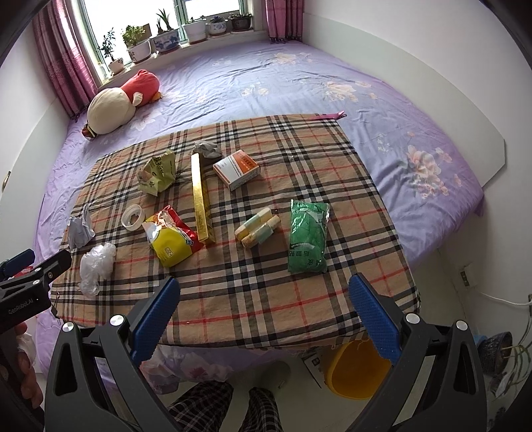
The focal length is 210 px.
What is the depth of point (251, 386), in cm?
68.4
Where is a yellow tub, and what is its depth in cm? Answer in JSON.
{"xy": [357, 372], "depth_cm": 55.2}
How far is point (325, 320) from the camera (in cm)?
18.2
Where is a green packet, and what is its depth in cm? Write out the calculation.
Location: (307, 238)
Endpoints: (289, 236), (326, 238)
Apparent size = √((326 − 289)² + (238 − 236)²) = 37 px
True size ≈ 4.2 cm
Distance from the camera = focal length × true size / apparent size = 210 × 4.2 / 37 = 23.8 cm
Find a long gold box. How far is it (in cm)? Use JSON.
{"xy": [201, 199], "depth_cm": 25.2}
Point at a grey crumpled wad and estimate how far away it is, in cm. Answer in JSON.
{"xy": [208, 149], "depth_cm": 29.5}
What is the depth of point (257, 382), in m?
0.692
